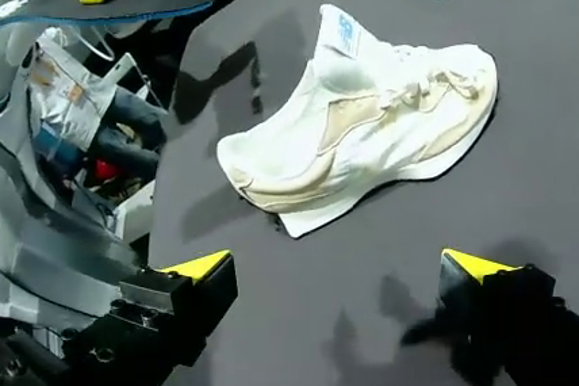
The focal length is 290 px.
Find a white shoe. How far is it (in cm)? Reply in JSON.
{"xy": [378, 113], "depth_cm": 22.1}
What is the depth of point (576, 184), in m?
0.198
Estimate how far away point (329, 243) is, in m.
0.279
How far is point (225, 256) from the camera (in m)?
0.100
